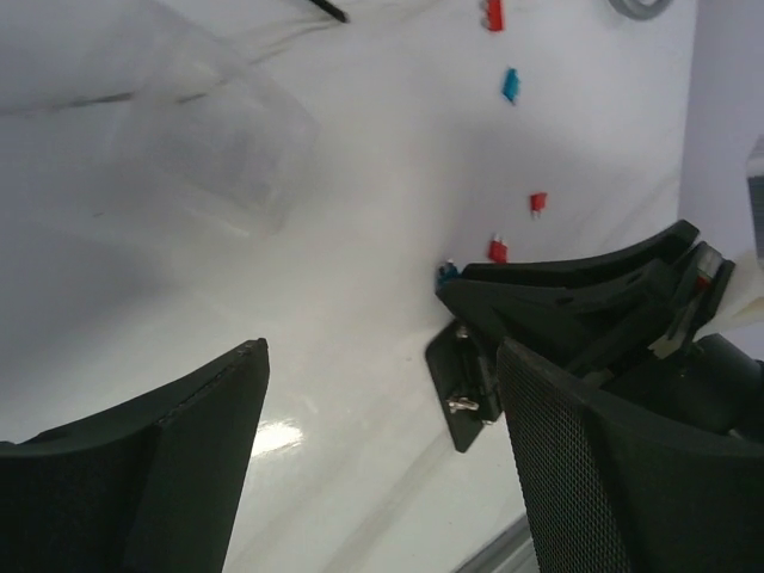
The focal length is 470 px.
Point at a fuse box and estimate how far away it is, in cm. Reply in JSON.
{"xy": [463, 388], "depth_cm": 29.6}
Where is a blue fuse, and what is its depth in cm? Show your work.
Pixel: (511, 84)
Opposite edges: (510, 67), (510, 102)
Apparent size = 102 - 67 = 35 px
Actual size ~ 2.3 cm
Depth = focal length * actual size / apparent size = 470 * 2.3 / 35 = 30.9 cm
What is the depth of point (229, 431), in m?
0.118
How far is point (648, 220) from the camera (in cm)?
57.2
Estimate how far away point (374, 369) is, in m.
0.246
